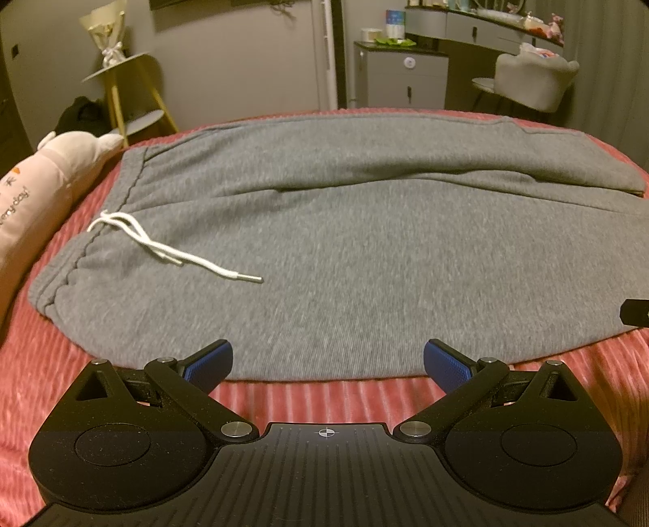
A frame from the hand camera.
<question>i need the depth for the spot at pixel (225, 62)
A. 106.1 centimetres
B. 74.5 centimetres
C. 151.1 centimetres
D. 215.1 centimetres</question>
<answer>C. 151.1 centimetres</answer>
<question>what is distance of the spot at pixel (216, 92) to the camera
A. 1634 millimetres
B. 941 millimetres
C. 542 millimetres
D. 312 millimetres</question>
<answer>A. 1634 millimetres</answer>
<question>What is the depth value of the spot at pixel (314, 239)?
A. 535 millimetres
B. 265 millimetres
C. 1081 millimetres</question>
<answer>B. 265 millimetres</answer>
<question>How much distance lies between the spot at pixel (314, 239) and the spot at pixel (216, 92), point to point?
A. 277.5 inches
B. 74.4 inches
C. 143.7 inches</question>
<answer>B. 74.4 inches</answer>
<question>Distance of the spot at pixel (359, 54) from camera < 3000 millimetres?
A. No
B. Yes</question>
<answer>B. Yes</answer>
